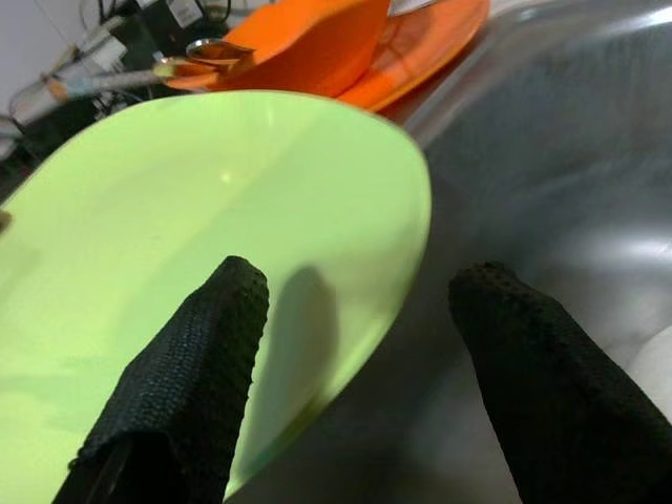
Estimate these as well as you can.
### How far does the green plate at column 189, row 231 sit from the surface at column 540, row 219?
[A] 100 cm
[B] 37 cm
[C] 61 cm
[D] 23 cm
[D] 23 cm

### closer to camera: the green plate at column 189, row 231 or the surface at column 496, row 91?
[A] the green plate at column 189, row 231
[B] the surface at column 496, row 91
[A] the green plate at column 189, row 231

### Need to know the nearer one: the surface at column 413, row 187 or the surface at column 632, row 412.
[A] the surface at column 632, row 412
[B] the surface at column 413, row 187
[A] the surface at column 632, row 412

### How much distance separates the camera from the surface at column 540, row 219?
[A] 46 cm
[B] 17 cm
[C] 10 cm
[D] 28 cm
[D] 28 cm

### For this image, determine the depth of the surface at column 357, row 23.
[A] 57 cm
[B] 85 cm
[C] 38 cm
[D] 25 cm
[D] 25 cm

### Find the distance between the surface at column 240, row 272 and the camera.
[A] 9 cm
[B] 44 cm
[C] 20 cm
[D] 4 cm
[A] 9 cm

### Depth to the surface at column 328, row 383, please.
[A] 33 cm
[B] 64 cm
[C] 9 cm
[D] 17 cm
[C] 9 cm

